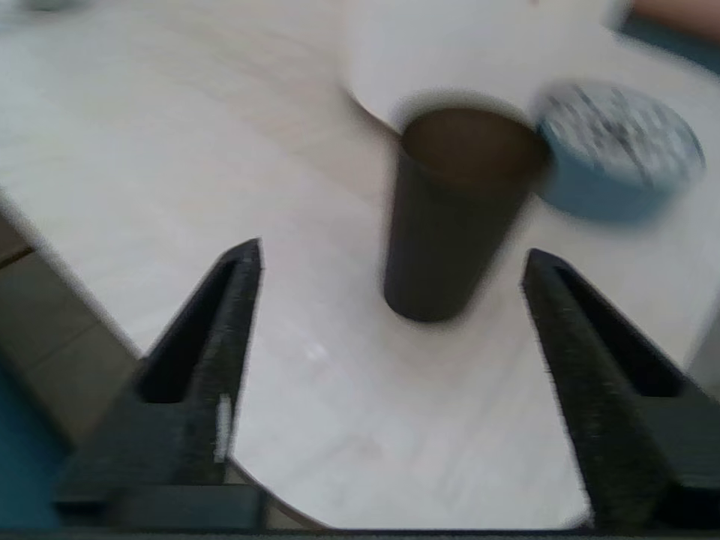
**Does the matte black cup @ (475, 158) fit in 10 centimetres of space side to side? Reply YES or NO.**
YES

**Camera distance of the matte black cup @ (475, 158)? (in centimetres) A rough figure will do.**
Close to 28 centimetres.

